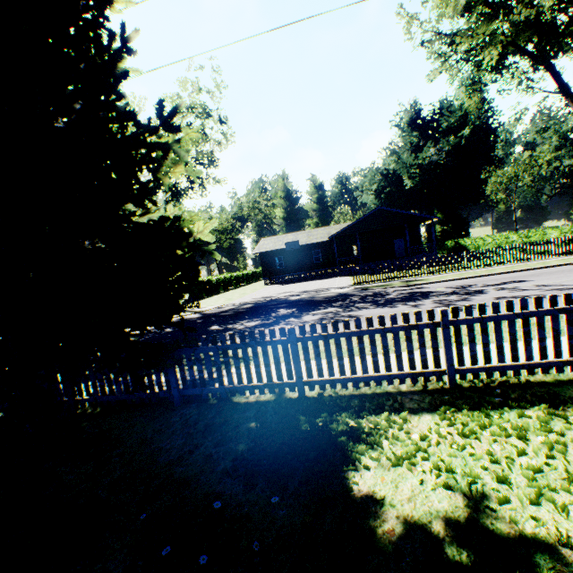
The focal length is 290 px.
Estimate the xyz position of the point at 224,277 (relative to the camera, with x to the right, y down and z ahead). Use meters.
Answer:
(-9.26, -1.27, 42.66)

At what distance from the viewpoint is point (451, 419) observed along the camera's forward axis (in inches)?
149

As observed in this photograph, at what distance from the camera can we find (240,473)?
3479 mm

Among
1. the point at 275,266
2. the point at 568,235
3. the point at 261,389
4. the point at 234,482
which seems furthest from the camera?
the point at 275,266

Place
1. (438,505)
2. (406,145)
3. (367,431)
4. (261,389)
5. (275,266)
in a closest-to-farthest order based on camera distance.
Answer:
(438,505) → (367,431) → (261,389) → (275,266) → (406,145)

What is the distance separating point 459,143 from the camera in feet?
121

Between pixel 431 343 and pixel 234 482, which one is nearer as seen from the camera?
pixel 234 482

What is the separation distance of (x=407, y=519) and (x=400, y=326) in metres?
2.74

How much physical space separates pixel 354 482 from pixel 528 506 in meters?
1.49

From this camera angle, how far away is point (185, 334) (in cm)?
446

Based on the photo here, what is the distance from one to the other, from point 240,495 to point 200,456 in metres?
1.05

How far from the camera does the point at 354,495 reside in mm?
2891

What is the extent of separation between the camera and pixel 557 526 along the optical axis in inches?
87.1

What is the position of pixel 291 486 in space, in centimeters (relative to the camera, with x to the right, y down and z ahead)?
(5, 219, 314)

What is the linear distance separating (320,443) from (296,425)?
2.04 feet

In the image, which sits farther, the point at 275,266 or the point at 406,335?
the point at 275,266

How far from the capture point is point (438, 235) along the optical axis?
52562 millimetres

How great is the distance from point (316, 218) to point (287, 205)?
9.01 meters

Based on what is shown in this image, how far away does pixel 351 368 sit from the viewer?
5016 millimetres

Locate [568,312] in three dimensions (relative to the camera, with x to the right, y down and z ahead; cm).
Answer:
(420, 39, 427)

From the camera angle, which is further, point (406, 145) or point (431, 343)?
point (406, 145)

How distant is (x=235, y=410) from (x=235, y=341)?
1203mm

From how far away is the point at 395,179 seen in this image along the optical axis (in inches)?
1793
